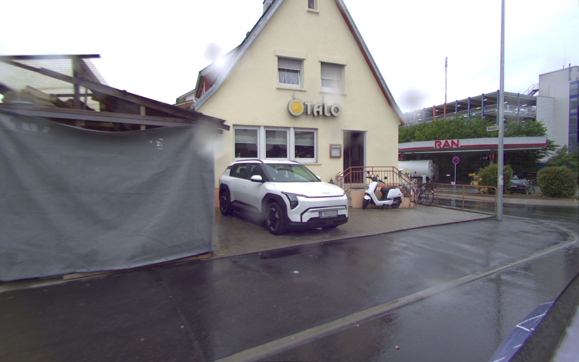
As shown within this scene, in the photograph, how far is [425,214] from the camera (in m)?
9.49

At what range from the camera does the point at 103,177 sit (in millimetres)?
3844

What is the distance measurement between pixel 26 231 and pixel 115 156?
4.14 feet

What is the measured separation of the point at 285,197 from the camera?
6065mm

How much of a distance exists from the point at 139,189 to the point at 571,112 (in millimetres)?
71755

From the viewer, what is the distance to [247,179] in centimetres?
760

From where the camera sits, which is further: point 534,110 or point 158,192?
point 534,110

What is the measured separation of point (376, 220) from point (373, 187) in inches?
95.8

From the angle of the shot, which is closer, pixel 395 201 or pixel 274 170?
pixel 274 170

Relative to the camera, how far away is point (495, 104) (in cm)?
5948

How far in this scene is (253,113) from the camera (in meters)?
10.7

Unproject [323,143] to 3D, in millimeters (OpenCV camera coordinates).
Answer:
(1486, -1280, 11736)

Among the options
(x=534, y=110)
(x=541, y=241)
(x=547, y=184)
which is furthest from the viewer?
(x=534, y=110)

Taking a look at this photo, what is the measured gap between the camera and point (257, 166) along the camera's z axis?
7474 mm

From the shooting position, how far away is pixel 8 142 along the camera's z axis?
3406mm

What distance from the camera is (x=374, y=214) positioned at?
9.15m

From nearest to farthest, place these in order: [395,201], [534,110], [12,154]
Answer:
[12,154] → [395,201] → [534,110]

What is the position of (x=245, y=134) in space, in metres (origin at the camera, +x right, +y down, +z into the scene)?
(-1.49, -1.54, 11.06)

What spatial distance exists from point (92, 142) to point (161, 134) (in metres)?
0.84

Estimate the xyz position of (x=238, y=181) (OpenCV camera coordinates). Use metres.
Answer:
(-1.24, 0.10, 7.93)

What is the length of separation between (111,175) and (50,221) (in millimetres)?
818

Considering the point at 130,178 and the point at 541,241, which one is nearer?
the point at 130,178

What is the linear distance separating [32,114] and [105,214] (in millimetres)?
1367
